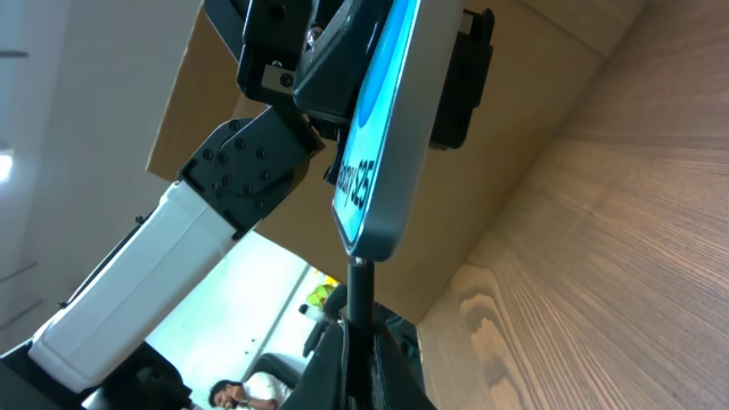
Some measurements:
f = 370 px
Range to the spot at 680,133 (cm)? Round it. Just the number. 44
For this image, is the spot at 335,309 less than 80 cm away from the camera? No.
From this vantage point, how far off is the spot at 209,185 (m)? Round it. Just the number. 0.24
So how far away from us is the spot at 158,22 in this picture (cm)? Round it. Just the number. 221
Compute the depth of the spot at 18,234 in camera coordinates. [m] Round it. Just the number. 2.59
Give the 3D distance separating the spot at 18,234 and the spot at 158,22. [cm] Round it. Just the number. 182
